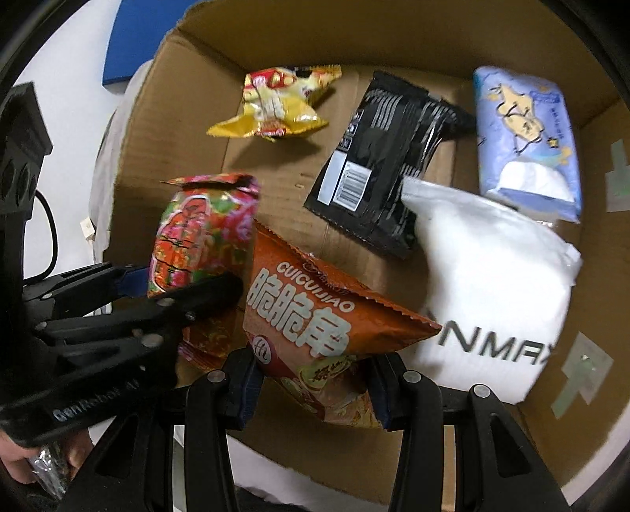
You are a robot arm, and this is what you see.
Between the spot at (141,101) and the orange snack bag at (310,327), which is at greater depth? spot at (141,101)
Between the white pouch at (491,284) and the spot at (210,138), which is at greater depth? spot at (210,138)
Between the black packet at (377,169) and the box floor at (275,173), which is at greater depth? box floor
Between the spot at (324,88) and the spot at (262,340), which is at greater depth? spot at (324,88)
